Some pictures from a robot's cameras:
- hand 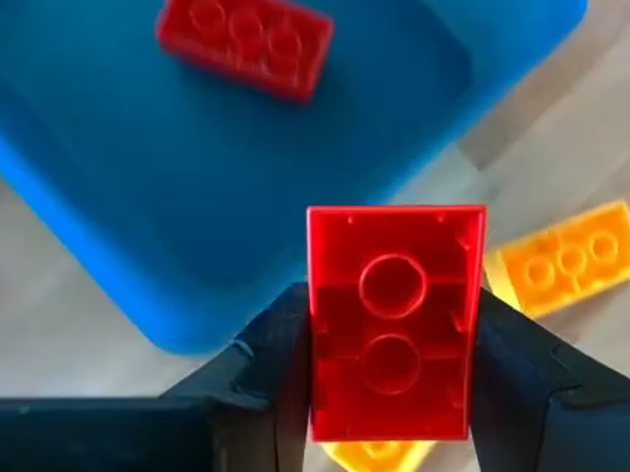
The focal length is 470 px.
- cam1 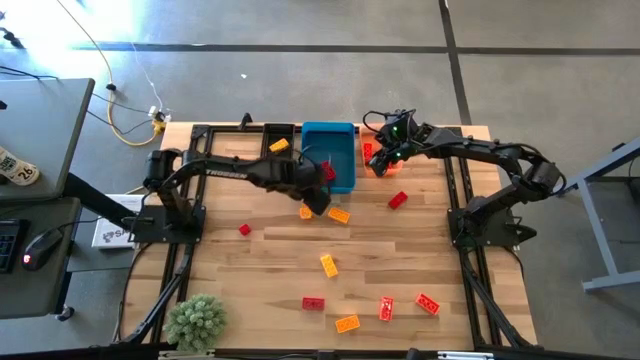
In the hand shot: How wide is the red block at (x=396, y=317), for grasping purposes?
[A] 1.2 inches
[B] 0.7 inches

A

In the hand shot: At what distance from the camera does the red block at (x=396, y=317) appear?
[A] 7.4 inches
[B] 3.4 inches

B

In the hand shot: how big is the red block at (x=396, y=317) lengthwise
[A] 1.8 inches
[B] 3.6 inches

A

